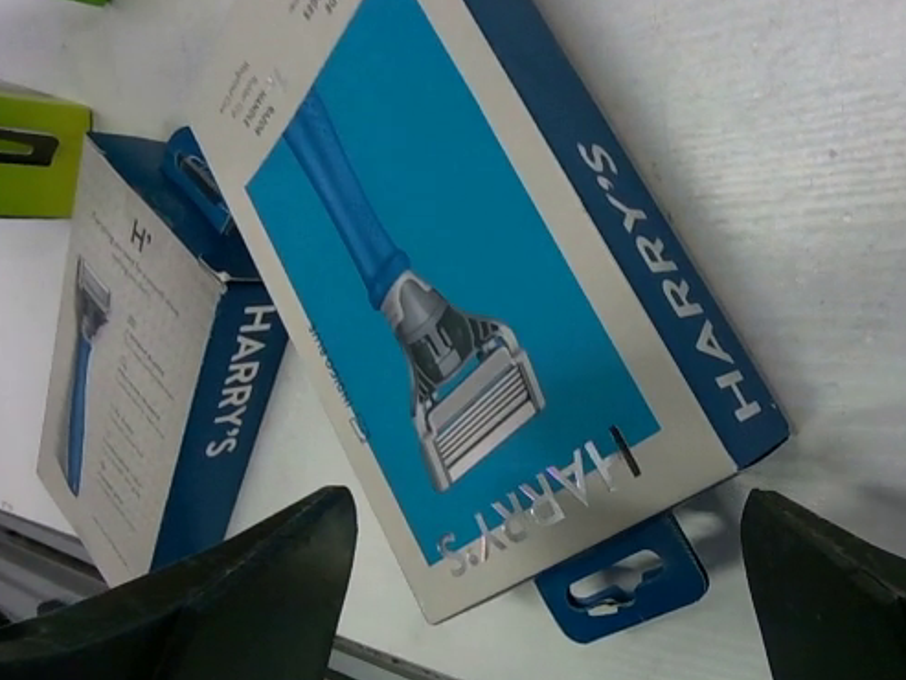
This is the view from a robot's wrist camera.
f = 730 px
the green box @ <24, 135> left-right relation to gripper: left
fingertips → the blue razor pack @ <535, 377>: 32 mm
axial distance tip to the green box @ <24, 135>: 221 mm
